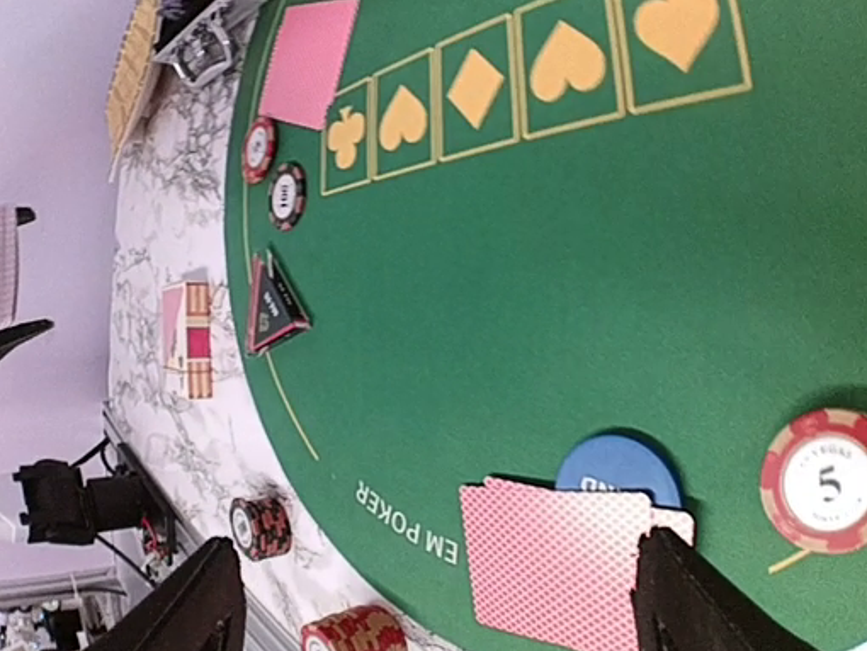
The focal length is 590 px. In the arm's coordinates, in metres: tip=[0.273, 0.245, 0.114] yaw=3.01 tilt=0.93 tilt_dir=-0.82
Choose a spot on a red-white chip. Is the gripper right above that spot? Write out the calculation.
Red-white chip: pixel (832, 480)
Where the gripper would land: (677, 456)
Gap right in the image ≈ 0.051 m
Gap up in the image ≈ -0.001 m
Image right, in the arm's axes = (cos(yaw), sin(yaw)) = (cos(3.01), sin(3.01)) = (-0.991, 0.131)
Image up, in the arm's axes = (-sin(yaw), cos(yaw)) = (-0.131, -0.991)
Move = gap right × image right + gap up × image up = 0.051 × (-0.991, 0.131) + (-0.001) × (-0.131, -0.991) = (-0.050, 0.008) m
Goal = tip + move = (0.273, 0.245) + (-0.050, 0.008) = (0.223, 0.253) m
Length of the move = √((-0.050)² + 0.008²) = 0.051 m
Lined up (within 0.02 m)? 0.051 ≥ 0.02, so no
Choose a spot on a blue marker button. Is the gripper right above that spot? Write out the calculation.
Blue marker button: pixel (619, 469)
Where the gripper would land: (677, 456)
Gap right in the image ≈ -0.020 m
Gap up in the image ≈ -0.007 m
Image right, in the arm's axes = (cos(yaw), sin(yaw)) = (cos(3.01), sin(3.01)) = (-0.991, 0.131)
Image up, in the arm's axes = (-sin(yaw), cos(yaw)) = (-0.131, -0.991)
Move = gap right × image right + gap up × image up = -0.020 × (-0.991, 0.131) + (-0.007) × (-0.131, -0.991) = (0.021, 0.004) m
Goal = tip + move = (0.273, 0.245) + (0.021, 0.004) = (0.294, 0.249) m
Length of the move = √(0.021² + 0.004²) = 0.021 m
Lined up (within 0.02 m)? 0.021 ≥ 0.02, so no
